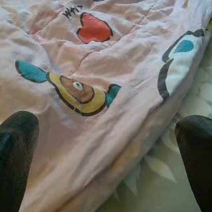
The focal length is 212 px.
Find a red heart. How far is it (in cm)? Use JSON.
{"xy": [94, 28], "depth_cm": 39.2}
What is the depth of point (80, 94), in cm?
25.4
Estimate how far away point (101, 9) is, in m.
0.436
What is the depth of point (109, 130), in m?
0.221
